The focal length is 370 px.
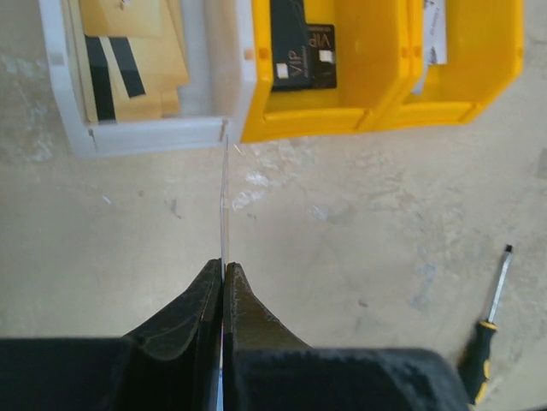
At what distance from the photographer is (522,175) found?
468 mm

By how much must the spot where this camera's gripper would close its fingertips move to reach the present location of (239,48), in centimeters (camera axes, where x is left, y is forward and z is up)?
(0.2, 8.5, 12.5)

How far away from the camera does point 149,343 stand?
0.069 meters

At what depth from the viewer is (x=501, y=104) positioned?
0.437 meters

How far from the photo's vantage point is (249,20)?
22.9 centimetres

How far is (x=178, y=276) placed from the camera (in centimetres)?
31.4

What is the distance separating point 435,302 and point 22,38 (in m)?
0.476

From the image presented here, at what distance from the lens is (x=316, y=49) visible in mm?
318

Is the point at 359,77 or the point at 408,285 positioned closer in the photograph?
the point at 359,77

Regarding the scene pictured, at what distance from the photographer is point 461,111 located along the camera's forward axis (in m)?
0.360

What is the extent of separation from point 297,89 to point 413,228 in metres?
0.204

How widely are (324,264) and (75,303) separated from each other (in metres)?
0.229

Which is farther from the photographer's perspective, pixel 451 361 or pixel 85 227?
pixel 451 361

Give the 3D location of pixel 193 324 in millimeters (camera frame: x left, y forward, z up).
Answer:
(18, 82, -27)

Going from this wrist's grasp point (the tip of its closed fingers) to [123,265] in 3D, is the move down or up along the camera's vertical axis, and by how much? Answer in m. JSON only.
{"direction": "down", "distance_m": 0.024}

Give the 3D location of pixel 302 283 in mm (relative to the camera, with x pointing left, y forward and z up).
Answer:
(-28, 366, -77)

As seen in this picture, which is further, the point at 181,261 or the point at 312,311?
the point at 312,311

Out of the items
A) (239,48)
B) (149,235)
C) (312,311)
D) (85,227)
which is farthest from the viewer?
(312,311)

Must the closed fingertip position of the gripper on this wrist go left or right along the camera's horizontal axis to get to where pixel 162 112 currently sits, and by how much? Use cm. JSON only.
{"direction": "left", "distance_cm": 6.6}

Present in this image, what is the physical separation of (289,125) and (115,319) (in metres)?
0.216

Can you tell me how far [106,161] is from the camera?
27.8 centimetres

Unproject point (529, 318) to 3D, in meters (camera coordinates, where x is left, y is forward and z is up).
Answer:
(-0.344, 0.517, -0.153)

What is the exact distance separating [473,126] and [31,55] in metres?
0.433

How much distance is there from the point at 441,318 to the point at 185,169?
352 mm

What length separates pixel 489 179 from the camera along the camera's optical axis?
0.447m

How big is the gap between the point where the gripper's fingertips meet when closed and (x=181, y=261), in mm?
179

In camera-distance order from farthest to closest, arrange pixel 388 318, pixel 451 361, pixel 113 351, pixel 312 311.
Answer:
pixel 451 361
pixel 388 318
pixel 312 311
pixel 113 351
